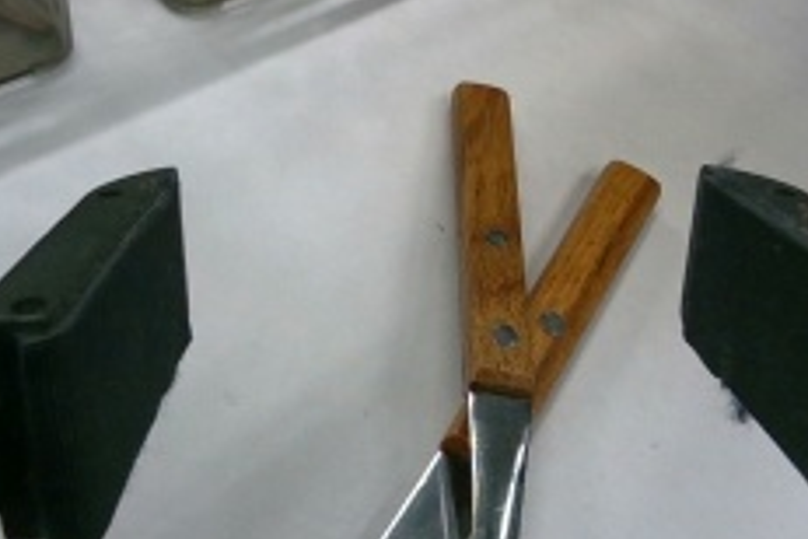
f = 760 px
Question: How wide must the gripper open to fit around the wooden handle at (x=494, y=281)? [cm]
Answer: Close to 1.4 cm.

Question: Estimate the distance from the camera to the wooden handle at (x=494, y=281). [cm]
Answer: Somewhere near 16.0 cm.

